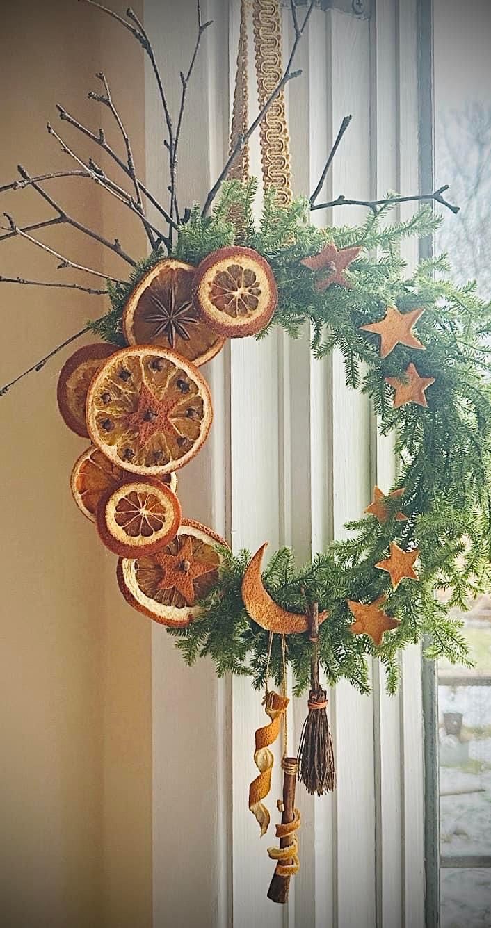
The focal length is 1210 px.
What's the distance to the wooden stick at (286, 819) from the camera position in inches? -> Approximately 27.5 inches
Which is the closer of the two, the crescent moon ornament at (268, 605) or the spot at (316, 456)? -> The crescent moon ornament at (268, 605)
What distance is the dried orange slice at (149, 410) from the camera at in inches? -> Approximately 26.5 inches
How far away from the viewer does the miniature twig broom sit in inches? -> Approximately 27.5 inches
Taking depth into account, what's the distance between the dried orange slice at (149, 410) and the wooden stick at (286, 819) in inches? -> Approximately 9.7 inches
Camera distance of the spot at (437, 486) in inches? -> Approximately 26.6 inches
